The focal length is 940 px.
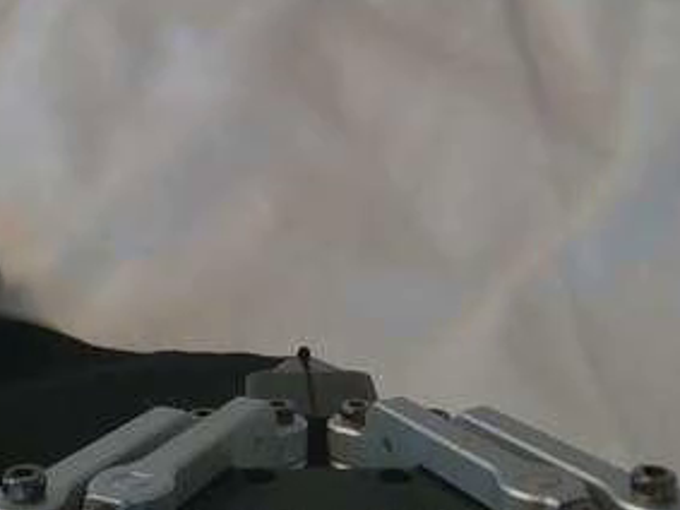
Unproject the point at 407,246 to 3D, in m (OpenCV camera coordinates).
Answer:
(0.023, -0.003, 0.334)

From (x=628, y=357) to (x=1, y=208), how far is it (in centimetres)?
22.8

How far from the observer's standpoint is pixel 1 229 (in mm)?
342

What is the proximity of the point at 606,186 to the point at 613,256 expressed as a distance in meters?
0.04

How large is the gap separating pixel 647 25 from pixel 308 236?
0.691 ft

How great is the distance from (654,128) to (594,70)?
50 mm

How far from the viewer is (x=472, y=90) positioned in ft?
1.33

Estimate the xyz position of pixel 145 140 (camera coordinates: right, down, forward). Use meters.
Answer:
(-0.080, -0.047, 0.380)

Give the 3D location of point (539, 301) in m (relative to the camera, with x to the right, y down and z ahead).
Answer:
(0.063, 0.014, 0.310)

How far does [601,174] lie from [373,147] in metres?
0.09

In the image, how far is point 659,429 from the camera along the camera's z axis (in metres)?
0.27

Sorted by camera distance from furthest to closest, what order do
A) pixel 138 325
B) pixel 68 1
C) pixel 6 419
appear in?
pixel 68 1, pixel 138 325, pixel 6 419

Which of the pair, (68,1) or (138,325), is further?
(68,1)

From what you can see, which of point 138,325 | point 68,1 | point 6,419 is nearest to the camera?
point 6,419

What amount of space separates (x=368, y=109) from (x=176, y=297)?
0.13 m

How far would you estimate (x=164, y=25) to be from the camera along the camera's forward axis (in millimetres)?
450

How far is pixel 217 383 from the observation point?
0.27 m

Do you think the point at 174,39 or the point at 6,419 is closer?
the point at 6,419

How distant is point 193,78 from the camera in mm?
414

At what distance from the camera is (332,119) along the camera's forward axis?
0.39 m

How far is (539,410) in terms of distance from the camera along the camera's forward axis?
0.27 m

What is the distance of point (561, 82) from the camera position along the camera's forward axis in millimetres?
410

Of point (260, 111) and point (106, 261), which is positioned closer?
point (106, 261)
